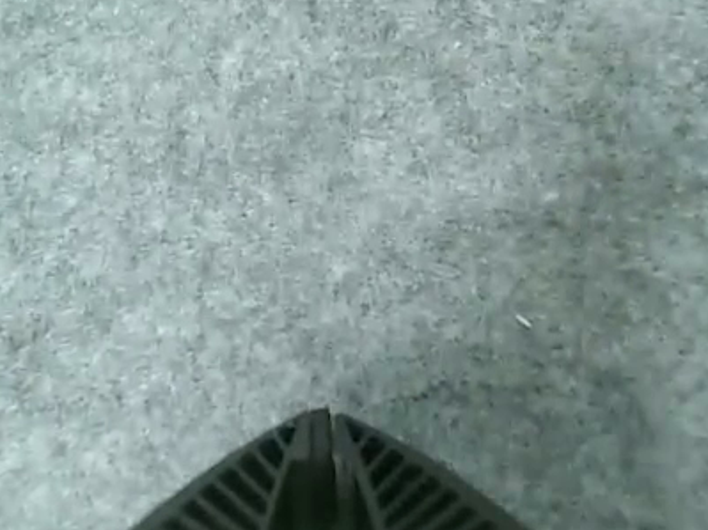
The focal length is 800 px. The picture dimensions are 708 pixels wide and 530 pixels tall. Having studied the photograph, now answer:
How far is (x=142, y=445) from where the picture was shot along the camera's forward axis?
0.527 ft

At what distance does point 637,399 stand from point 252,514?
0.282 feet

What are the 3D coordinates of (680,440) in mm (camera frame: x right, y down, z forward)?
(62, 34, 151)

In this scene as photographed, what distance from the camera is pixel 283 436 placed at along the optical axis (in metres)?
0.126

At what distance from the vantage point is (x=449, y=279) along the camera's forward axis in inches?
6.54

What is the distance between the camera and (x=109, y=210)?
180 mm

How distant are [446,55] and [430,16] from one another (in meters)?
0.011

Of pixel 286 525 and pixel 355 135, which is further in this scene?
pixel 355 135

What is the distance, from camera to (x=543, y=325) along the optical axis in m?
0.161

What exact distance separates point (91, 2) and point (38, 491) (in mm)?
115

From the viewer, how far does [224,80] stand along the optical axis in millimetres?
188

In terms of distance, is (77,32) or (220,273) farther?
(77,32)

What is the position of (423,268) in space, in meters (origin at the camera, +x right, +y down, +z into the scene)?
(0.015, 0.001, 0.168)

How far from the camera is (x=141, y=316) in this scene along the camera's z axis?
0.170 metres

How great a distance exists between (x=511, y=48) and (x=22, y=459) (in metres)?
0.137

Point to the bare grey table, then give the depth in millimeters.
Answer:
[348, 132], 180 millimeters

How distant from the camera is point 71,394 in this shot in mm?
166

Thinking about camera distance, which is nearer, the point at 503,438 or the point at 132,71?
the point at 503,438
